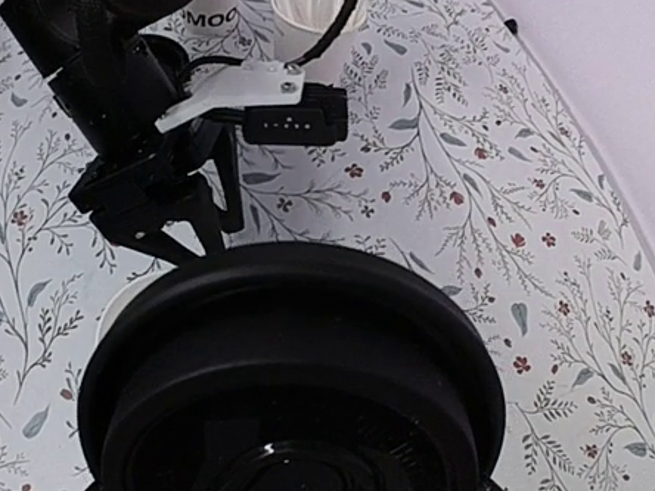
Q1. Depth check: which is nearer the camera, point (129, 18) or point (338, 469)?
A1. point (338, 469)

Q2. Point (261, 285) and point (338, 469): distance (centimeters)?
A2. ~3.3 centimetres

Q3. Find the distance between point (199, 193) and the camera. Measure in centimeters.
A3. ~24.4 centimetres

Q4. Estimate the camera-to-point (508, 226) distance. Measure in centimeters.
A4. ~48.1 centimetres

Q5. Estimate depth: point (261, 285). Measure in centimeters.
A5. ~7.7 centimetres

